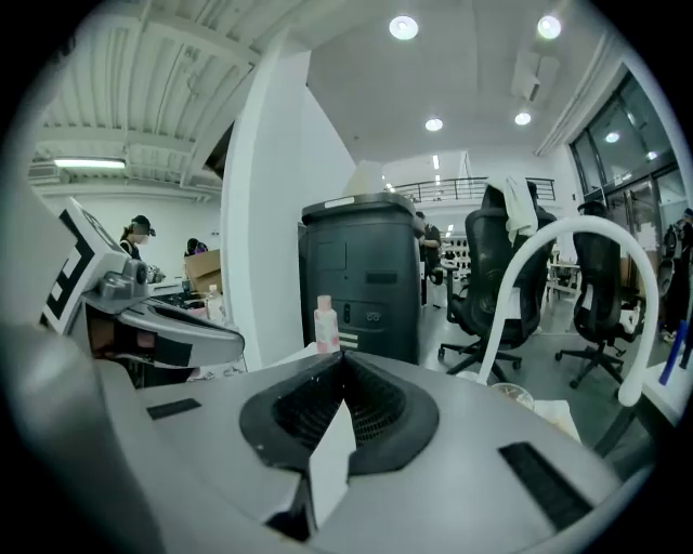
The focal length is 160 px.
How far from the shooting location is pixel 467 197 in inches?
167.65

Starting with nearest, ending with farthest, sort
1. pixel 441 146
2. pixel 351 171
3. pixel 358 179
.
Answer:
pixel 358 179 < pixel 351 171 < pixel 441 146

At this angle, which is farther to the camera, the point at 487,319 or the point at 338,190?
the point at 338,190

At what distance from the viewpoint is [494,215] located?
57.9 cm

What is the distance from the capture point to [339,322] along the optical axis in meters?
0.72

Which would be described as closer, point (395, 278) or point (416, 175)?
point (395, 278)

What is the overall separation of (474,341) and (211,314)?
1.97 metres

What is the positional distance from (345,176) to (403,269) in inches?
102.70

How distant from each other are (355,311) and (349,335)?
0.12m

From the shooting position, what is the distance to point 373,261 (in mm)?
636

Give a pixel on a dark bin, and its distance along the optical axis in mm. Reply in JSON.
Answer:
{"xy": [361, 284], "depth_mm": 662}

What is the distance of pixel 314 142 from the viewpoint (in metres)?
1.87

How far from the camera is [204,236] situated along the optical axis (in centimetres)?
293.3

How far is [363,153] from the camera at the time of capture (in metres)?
5.20

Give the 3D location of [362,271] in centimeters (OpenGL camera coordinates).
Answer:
(6.6, 1.2, -65.6)

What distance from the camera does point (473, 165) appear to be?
3885 mm

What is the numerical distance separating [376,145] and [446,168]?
254.6 centimetres

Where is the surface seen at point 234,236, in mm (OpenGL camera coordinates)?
(-448, 152, -576)
